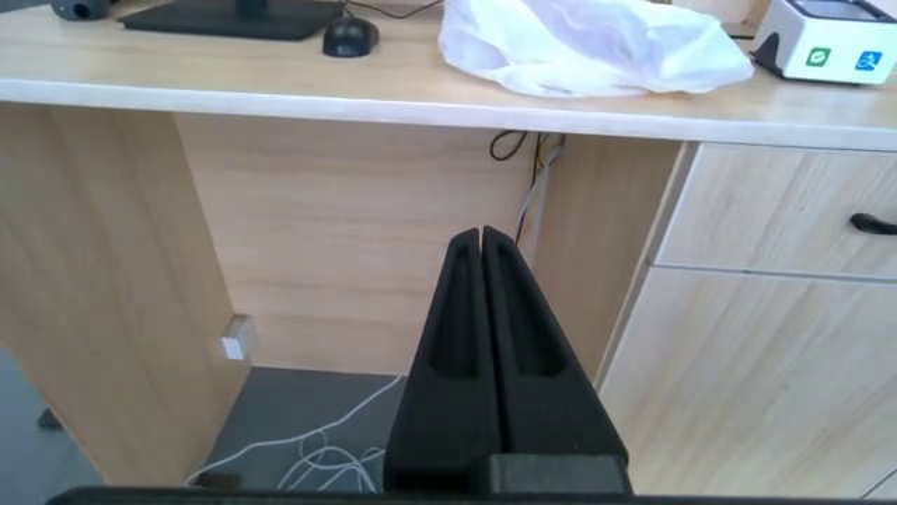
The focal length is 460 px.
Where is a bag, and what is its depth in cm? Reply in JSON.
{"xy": [589, 51], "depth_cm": 35.8}
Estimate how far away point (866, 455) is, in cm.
67.8
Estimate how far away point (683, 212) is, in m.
0.43
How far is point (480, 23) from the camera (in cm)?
37.1
